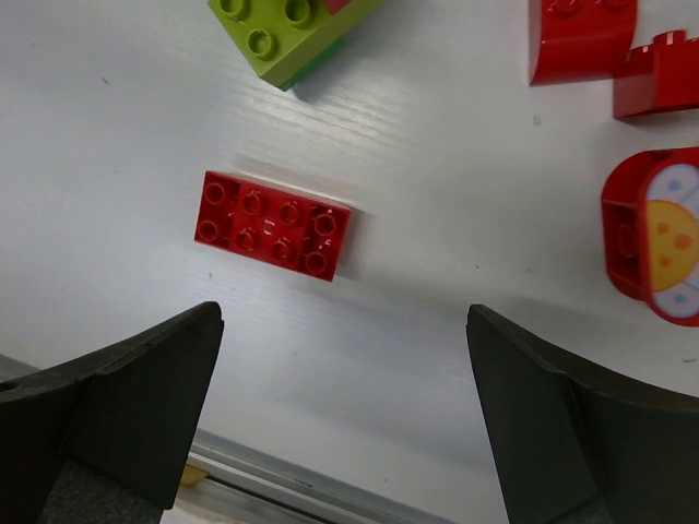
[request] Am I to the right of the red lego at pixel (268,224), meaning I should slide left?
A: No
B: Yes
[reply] B
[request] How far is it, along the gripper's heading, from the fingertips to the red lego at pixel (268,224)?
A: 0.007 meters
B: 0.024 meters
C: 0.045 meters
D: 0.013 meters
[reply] C
